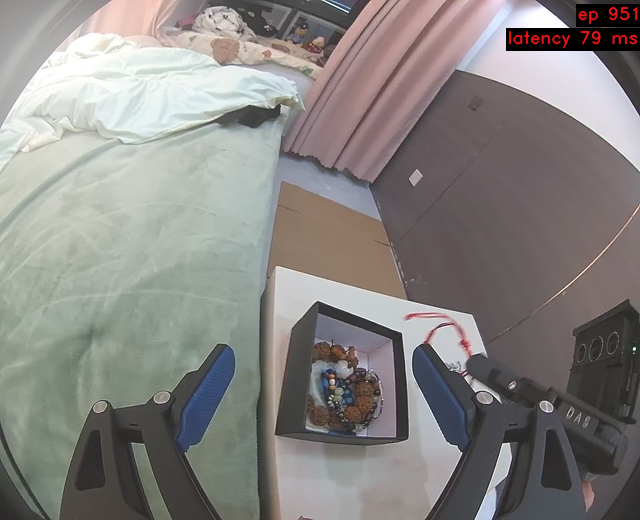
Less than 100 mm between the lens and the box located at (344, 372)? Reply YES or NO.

NO

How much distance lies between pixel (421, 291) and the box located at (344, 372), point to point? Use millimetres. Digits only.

979

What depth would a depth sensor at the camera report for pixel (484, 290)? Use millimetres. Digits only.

788

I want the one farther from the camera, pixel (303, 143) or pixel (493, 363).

pixel (303, 143)

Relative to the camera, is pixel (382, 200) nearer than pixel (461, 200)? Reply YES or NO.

NO

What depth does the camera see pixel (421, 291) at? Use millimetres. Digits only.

1094

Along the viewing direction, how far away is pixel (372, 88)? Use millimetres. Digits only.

1108

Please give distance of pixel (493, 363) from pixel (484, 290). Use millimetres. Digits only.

812

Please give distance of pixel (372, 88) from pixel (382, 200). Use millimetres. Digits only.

763

